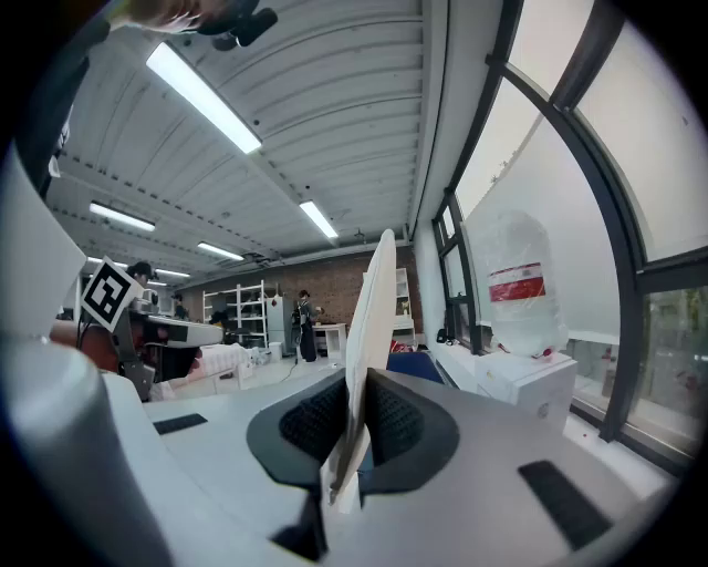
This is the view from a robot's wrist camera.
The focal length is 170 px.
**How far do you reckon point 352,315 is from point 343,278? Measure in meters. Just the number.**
0.98

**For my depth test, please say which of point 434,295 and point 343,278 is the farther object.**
point 343,278

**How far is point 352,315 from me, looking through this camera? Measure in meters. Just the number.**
4.26

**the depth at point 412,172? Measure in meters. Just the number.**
2.15

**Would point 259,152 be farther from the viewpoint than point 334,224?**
No

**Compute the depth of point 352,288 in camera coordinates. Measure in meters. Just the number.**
4.31

